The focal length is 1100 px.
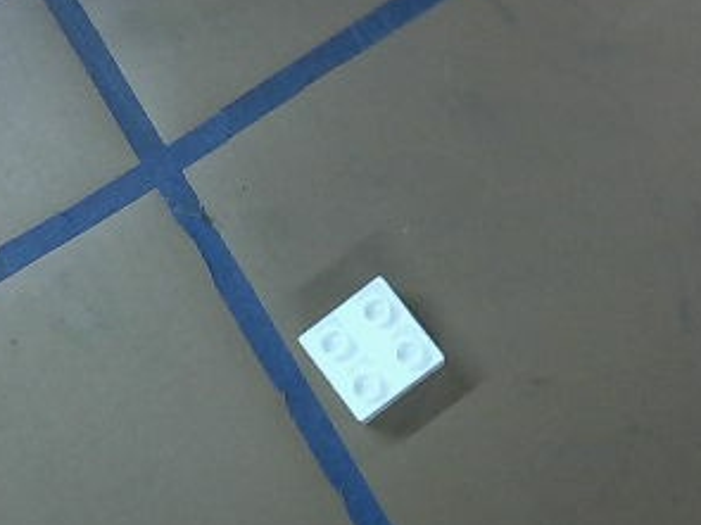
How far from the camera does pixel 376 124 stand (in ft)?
1.136

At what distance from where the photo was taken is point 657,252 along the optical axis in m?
0.329

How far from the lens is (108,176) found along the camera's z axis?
0.348 meters

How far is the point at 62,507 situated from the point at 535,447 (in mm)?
141

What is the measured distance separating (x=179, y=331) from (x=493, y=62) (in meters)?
0.128

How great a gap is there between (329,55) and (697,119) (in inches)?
4.48

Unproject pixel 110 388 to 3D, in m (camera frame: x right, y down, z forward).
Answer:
(-0.073, 0.038, 0.330)

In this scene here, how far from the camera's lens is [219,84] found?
13.93 inches

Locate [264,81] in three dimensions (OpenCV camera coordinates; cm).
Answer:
(-2.7, -5.7, 35.3)

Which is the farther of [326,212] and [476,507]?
[326,212]

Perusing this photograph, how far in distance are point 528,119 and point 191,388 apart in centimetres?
13.1

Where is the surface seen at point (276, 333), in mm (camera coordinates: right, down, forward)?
(-22, 22, 331)

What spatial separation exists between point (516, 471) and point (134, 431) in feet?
0.373

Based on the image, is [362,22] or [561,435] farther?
[362,22]

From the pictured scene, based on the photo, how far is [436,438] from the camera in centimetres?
31.9

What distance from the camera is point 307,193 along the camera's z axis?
342 mm

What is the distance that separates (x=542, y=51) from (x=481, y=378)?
10.5 cm

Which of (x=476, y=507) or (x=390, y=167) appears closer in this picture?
(x=476, y=507)

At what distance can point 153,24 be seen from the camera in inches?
14.22

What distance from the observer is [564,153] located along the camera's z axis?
0.339 meters

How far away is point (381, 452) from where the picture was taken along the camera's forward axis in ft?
1.045
